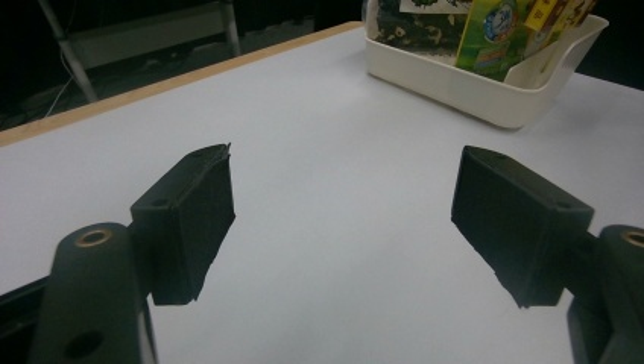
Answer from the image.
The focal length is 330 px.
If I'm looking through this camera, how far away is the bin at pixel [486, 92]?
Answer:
33.9 centimetres
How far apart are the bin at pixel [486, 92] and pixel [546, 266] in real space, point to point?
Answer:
30.8 centimetres
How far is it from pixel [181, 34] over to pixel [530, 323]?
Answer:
187.4 centimetres
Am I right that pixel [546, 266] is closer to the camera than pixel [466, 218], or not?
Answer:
yes
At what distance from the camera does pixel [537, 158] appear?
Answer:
32.3 centimetres
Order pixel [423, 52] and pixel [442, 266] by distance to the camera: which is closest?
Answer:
pixel [442, 266]
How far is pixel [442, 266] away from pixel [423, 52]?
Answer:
30.1 centimetres
